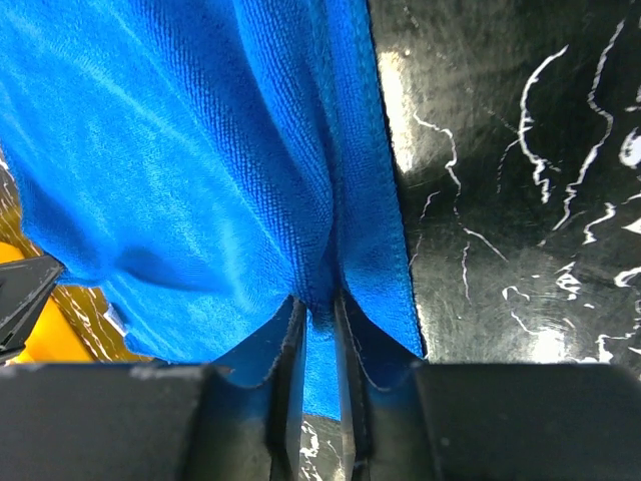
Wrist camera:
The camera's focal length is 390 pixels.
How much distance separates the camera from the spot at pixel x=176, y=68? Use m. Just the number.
0.133

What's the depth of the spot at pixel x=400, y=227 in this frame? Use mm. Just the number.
140

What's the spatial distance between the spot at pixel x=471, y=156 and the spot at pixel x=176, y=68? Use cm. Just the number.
10.2

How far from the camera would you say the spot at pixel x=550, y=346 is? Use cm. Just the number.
13.7

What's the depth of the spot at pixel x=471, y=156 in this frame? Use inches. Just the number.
4.6

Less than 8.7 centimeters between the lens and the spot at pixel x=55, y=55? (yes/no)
No.

